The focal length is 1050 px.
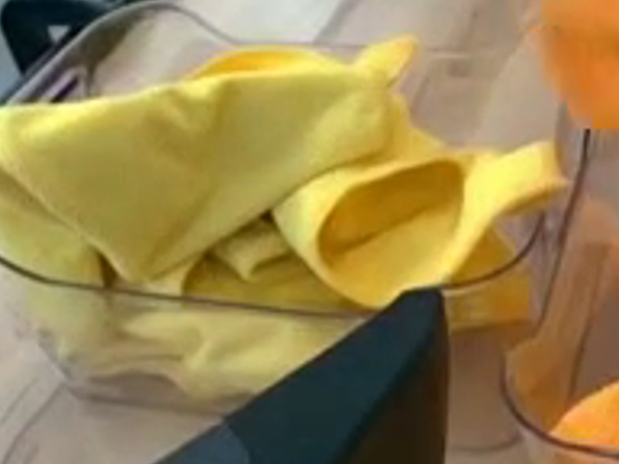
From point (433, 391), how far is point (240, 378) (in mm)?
348

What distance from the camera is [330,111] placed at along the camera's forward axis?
425 millimetres

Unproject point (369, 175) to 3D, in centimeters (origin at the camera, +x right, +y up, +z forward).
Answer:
(2.4, 2.2, 41.2)

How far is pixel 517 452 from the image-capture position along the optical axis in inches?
16.37

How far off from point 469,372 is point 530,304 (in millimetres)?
55

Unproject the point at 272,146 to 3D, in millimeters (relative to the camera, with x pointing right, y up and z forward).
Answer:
(-13, 34, 427)

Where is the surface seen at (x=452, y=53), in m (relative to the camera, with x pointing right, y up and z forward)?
(0.088, 0.109, 0.633)

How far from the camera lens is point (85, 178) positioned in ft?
1.31

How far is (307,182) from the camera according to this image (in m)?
0.42

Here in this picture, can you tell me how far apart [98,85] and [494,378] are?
0.36 meters

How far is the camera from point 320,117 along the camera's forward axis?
42.6 centimetres

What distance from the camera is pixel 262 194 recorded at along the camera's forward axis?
0.43 m

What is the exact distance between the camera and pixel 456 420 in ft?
1.43

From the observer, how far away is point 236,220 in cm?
43.5

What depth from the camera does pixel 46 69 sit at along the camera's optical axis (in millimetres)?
544

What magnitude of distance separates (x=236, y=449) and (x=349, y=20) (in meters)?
0.63
